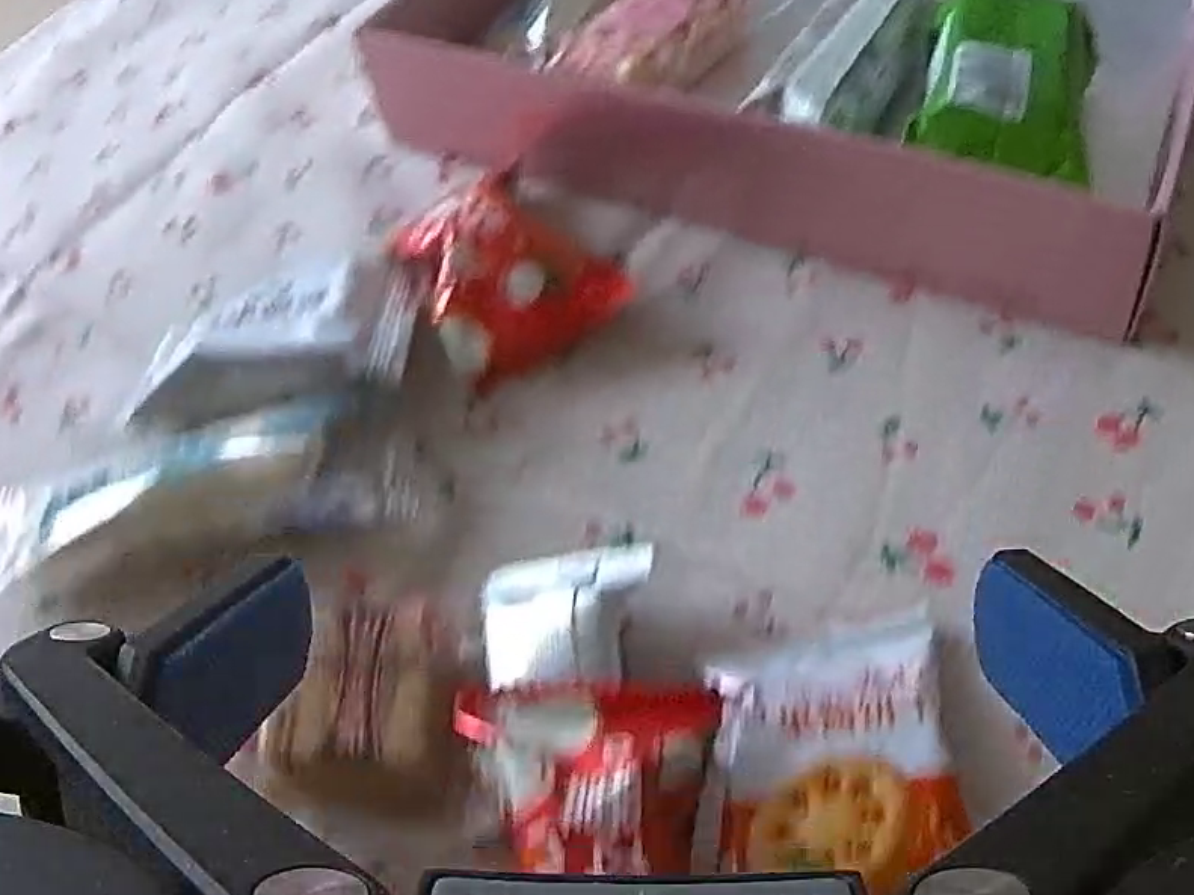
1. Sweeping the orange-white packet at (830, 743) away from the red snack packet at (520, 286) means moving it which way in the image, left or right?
Right
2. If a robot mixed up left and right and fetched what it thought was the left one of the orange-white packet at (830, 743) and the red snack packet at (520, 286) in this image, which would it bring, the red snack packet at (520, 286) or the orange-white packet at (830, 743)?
The orange-white packet
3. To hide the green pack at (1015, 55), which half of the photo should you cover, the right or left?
Right
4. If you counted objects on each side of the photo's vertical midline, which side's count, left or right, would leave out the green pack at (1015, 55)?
Left
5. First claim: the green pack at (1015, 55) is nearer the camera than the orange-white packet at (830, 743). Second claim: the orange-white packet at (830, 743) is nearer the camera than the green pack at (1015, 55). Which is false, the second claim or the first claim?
The first claim
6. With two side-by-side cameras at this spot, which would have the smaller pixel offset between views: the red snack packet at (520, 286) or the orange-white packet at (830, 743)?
The red snack packet
